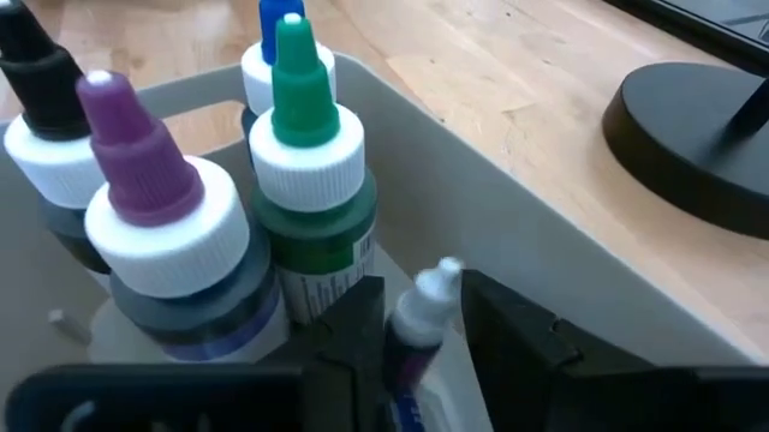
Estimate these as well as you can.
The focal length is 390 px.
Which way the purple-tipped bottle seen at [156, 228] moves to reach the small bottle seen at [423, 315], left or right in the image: right.
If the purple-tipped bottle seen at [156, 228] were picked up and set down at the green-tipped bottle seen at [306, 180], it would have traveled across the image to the right.
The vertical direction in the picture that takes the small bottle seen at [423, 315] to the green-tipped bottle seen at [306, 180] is up.
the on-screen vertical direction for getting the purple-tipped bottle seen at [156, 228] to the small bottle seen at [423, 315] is down
